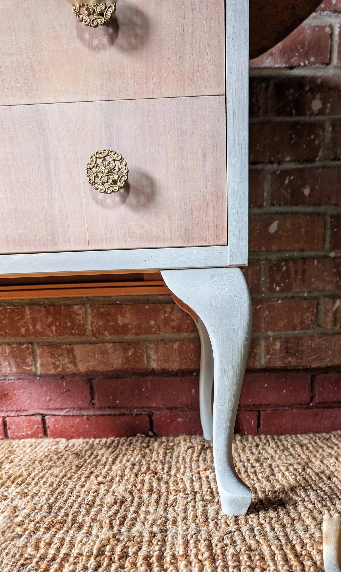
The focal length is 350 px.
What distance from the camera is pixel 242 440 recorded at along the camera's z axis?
83cm

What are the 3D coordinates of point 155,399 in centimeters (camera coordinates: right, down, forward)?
(-4, 28, 88)

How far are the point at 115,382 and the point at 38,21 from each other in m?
0.72

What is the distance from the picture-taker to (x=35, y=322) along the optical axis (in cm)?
87

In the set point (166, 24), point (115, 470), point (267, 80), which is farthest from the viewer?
point (267, 80)

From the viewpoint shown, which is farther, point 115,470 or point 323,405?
point 323,405

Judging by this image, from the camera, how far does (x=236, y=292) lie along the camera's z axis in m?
0.47

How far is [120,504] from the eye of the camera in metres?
0.57

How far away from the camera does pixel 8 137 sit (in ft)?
1.43

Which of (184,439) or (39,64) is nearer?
(39,64)

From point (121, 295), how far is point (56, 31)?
517mm

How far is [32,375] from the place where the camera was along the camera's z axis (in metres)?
0.88

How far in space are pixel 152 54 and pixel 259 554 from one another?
2.05 feet

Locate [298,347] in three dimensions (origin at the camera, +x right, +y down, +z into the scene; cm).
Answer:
(31, 15, 87)

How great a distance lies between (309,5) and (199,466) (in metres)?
0.83

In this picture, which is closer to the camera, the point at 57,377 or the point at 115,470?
the point at 115,470

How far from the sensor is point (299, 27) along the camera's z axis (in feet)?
2.62

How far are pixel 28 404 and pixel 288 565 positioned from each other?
677 millimetres

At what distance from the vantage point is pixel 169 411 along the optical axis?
2.89 feet

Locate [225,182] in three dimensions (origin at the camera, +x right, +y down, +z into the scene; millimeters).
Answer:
(68, -129, 442)

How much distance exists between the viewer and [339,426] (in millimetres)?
879

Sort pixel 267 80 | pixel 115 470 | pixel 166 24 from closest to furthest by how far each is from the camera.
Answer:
pixel 166 24
pixel 115 470
pixel 267 80

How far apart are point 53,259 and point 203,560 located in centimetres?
42
